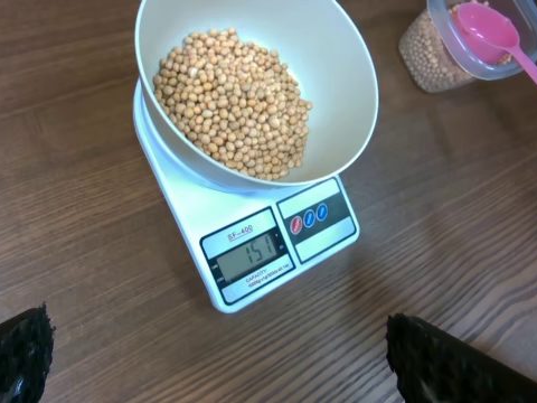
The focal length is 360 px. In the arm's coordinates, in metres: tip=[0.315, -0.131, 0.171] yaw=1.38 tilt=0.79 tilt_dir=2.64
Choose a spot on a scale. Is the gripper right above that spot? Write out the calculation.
Scale: pixel (262, 234)
Where the gripper would land: (152, 316)
Error right in the picture ~ 0.080 m
Error up in the picture ~ 0.062 m
Picture right, in the arm's axes = (cos(yaw), sin(yaw)) = (cos(1.38), sin(1.38)) = (0.190, 0.982)
Picture up, in the arm's axes = (-sin(yaw), cos(yaw)) = (-0.982, 0.190)
Move = error right * picture right + error up * picture up = 0.080 * (0.190, 0.982) + 0.062 * (-0.982, 0.190) = (-0.046, 0.090) m
Target = tip + move = (0.315, -0.131) + (-0.046, 0.090) = (0.269, -0.041) m
Distance to move = sqrt((-0.046)**2 + 0.090**2) = 0.101 m
Lined up (within 0.02 m)? 0.101 >= 0.02, so no
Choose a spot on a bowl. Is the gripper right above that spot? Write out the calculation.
Bowl: pixel (307, 28)
Where the gripper would land: (152, 316)
Error right in the picture ~ 0.096 m
Error up in the picture ~ 0.214 m
Picture right, in the arm's axes = (cos(yaw), sin(yaw)) = (cos(1.38), sin(1.38)) = (0.190, 0.982)
Picture up, in the arm's axes = (-sin(yaw), cos(yaw)) = (-0.982, 0.190)
Move = error right * picture right + error up * picture up = 0.096 * (0.190, 0.982) + 0.214 * (-0.982, 0.190) = (-0.192, 0.135) m
Target = tip + move = (0.315, -0.131) + (-0.192, 0.135) = (0.123, 0.004) m
Distance to move = sqrt((-0.192)**2 + 0.135**2) = 0.235 m
Lined up (within 0.02 m)? 0.235 >= 0.02, so no
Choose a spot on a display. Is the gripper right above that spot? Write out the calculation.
Display: pixel (252, 253)
Where the gripper would land: (152, 316)
Error right in the picture ~ 0.072 m
Error up in the picture ~ 0.048 m
Picture right, in the arm's axes = (cos(yaw), sin(yaw)) = (cos(1.38), sin(1.38)) = (0.190, 0.982)
Picture up, in the arm's axes = (-sin(yaw), cos(yaw)) = (-0.982, 0.190)
Move = error right * picture right + error up * picture up = 0.072 * (0.190, 0.982) + 0.048 * (-0.982, 0.190) = (-0.033, 0.080) m
Target = tip + move = (0.315, -0.131) + (-0.033, 0.080) = (0.282, -0.051) m
Distance to move = sqrt((-0.033)**2 + 0.080**2) = 0.087 m
Lined up (within 0.02 m)? 0.087 >= 0.02, so no
